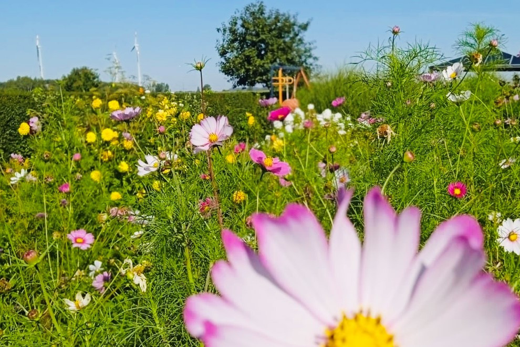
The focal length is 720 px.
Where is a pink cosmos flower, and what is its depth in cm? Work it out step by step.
Location: (356, 284)
Opposite edges: (186, 301), (504, 284)
Apparent size = √((504 - 186)² + (301 - 284)²) = 318 px
Real size ≈ 7.2 cm
Depth = focal length × real size / apparent size = 720 × 7.2 / 318 = 16.3 cm
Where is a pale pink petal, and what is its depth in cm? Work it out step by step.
Location: (344, 255)
Opposite edges: (341, 189), (350, 315)
Apparent size = √((350 - 341)² + (315 - 189)²) = 126 px
Real size ≈ 3.0 cm
Depth = focal length × real size / apparent size = 720 × 3.0 / 126 = 17.1 cm
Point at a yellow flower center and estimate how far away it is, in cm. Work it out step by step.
Location: (359, 333)
Opposite edges: (325, 334), (391, 334)
Apparent size = 391 - 325 = 66 px
Real size ≈ 1.5 cm
Depth = focal length × real size / apparent size = 720 × 1.5 / 66 = 16.4 cm
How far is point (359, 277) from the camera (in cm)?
17.2
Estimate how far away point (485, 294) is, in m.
0.151
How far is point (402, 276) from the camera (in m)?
0.166
